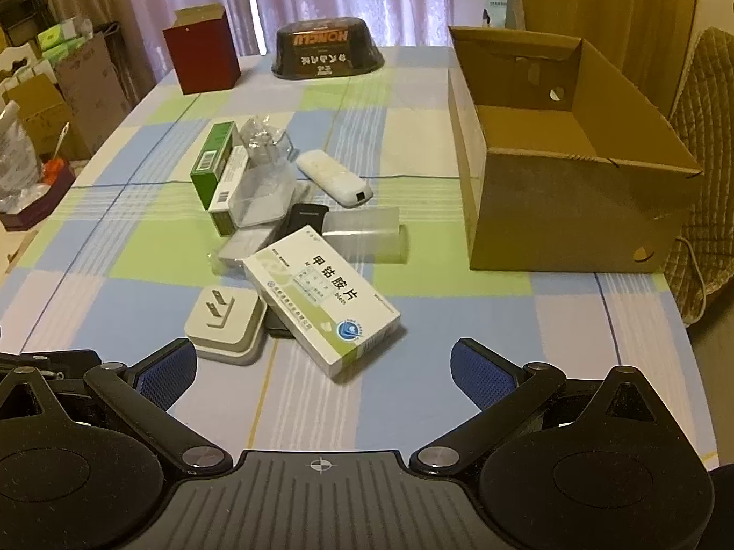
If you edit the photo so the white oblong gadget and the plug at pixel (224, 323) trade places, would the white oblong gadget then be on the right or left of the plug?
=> left
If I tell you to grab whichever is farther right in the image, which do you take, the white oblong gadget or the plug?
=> the white oblong gadget
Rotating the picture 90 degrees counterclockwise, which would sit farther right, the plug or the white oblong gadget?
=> the plug
